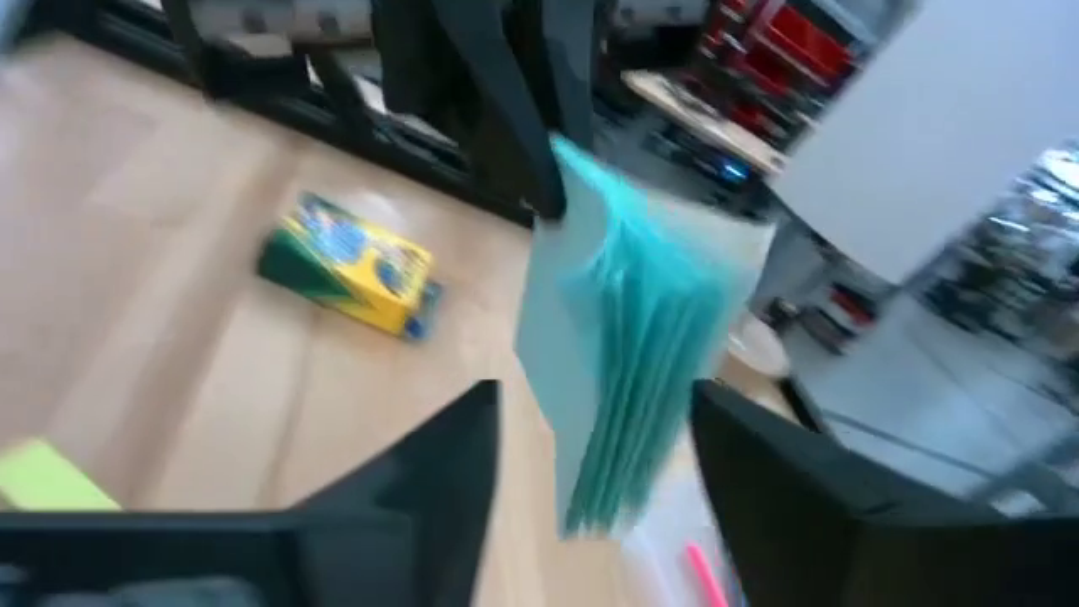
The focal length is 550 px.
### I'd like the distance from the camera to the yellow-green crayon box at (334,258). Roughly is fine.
approx. 34 cm

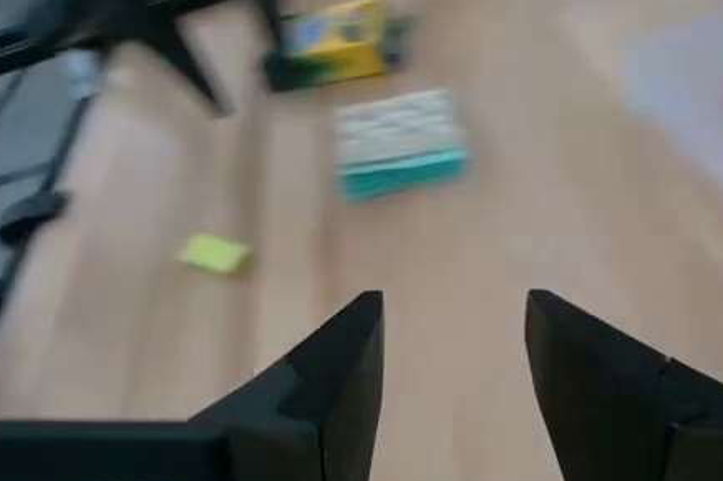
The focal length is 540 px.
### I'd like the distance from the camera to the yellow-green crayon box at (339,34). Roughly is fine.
approx. 41 cm

